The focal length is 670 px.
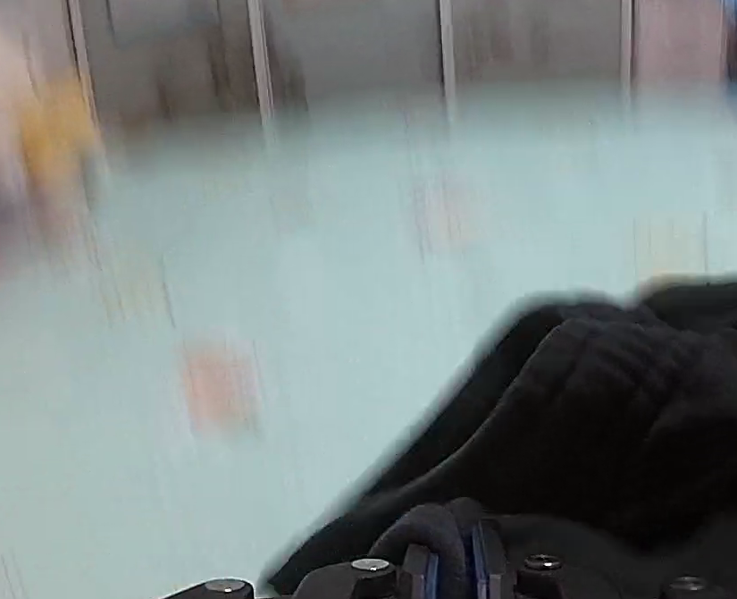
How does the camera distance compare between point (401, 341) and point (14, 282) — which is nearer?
point (401, 341)

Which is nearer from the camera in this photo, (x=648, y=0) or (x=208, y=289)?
(x=208, y=289)

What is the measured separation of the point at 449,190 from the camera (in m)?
1.107

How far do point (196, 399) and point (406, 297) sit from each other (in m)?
0.271

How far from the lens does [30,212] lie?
1.147 m

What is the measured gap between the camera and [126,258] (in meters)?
1.004

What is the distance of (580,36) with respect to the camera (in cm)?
221.1

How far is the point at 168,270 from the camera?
0.937 metres

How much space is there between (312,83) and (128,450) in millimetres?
2021

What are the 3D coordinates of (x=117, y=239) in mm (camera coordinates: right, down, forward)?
(-444, -113, 1107)

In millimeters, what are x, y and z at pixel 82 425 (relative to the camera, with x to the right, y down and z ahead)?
(-290, 117, 611)

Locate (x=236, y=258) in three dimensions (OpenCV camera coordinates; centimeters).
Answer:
(-19.0, -6.0, 93.8)

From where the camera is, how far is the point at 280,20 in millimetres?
2255

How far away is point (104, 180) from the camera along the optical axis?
128.9 cm

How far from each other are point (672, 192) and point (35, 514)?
3.309ft

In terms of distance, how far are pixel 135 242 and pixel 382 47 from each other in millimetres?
1531

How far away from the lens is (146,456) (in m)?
0.558

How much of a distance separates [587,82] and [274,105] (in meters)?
1.162

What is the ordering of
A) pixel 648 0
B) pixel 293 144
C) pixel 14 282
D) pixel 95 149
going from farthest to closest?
pixel 648 0
pixel 293 144
pixel 95 149
pixel 14 282

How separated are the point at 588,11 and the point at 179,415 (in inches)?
85.77

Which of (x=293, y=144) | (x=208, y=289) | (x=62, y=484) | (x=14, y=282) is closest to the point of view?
(x=62, y=484)

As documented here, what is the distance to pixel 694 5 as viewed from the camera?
2.125 m
